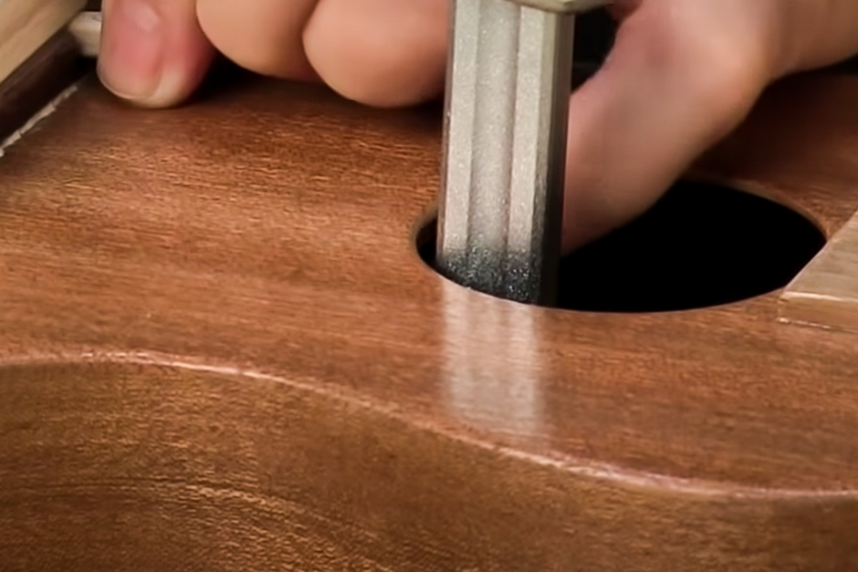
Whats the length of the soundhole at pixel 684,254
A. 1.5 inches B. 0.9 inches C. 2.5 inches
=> C. 2.5 inches
